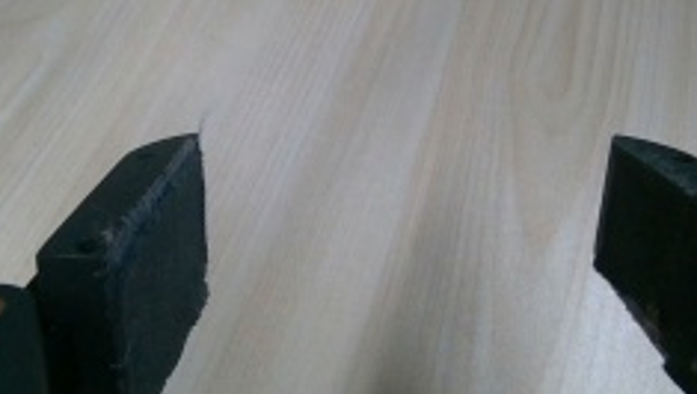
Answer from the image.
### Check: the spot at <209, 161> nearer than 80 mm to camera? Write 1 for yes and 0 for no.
0

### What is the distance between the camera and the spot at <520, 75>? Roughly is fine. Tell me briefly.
Approximately 204 mm.

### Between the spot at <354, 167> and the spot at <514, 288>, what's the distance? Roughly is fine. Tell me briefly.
~55 mm

